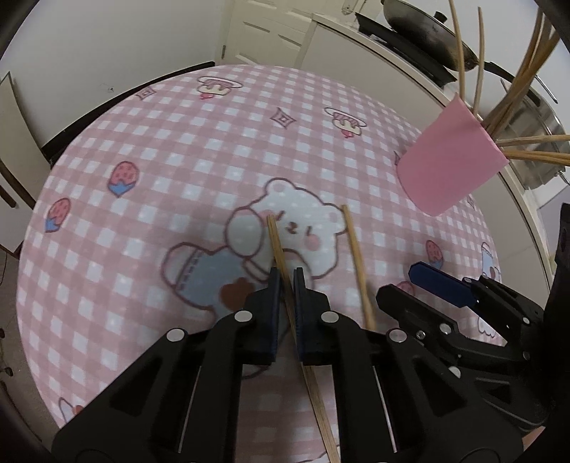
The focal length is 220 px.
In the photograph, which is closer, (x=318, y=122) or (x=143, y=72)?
(x=318, y=122)

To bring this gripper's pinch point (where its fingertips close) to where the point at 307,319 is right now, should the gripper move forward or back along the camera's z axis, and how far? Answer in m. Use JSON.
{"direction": "back", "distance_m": 0.051}

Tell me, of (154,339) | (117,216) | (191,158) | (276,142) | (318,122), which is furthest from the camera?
(318,122)

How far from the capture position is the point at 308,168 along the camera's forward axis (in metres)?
0.174

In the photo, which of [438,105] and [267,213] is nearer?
[267,213]

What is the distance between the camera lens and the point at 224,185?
0.146 metres

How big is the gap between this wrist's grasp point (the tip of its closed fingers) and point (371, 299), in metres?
0.062

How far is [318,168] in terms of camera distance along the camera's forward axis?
0.178 m

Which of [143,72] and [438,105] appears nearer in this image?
[438,105]

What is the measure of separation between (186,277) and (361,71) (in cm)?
49.6

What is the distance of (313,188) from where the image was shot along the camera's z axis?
166 mm

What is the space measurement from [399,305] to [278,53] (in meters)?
1.289

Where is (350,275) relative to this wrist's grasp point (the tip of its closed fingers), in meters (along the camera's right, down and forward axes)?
(0.043, 0.003, 0.011)

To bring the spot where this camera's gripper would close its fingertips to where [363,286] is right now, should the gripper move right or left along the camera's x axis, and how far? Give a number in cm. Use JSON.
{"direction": "right", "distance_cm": 5.2}

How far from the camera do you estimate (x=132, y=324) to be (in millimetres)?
89

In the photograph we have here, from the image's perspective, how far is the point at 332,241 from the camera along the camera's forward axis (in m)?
0.149

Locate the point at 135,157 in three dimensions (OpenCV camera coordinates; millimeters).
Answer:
(-116, -47, 135)

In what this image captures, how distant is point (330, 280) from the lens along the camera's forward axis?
136 mm

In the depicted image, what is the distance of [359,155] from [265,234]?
13.0 cm

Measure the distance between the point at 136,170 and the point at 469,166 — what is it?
26.4 centimetres

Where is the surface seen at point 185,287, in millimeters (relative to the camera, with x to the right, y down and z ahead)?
(-56, 38, 109)

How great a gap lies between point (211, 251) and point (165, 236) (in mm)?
30

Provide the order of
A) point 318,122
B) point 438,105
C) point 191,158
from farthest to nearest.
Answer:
point 438,105, point 318,122, point 191,158

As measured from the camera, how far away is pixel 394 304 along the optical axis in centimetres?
10.8

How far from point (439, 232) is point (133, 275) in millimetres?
264

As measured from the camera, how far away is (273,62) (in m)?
1.023

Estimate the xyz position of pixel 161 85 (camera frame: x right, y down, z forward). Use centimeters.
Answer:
(-13.7, -14.7, 18.0)
